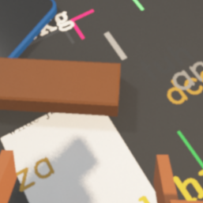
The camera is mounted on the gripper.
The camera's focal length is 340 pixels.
A string stretched from the block at (51, 86) to the spot at pixel (50, 110) would measure 2 centimeters.
From the camera's viewpoint, the closer of the spot at pixel (36, 193) and the spot at pixel (162, 18) is the spot at pixel (36, 193).
The spot at pixel (169, 133) lies at a distance from the spot at pixel (162, 18) of about 9 centimeters.
The scene depth at the spot at pixel (50, 110) is 22 centimeters.
The photo places the block at (51, 86) at a depth of 21 centimeters.
From the spot at pixel (99, 193) to the spot at pixel (36, 193) it is 4 centimeters.
